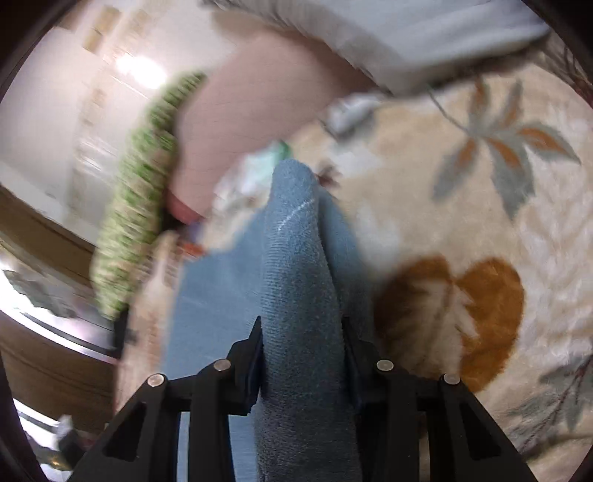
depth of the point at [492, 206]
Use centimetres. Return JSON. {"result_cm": 11.5}
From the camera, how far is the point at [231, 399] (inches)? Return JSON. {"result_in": 2.5}
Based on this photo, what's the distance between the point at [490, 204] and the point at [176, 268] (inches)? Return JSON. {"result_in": 21.5}
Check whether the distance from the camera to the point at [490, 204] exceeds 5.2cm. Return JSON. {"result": true}
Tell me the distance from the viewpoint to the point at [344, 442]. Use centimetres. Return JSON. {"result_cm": 7.1}
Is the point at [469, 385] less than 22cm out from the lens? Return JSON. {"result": true}
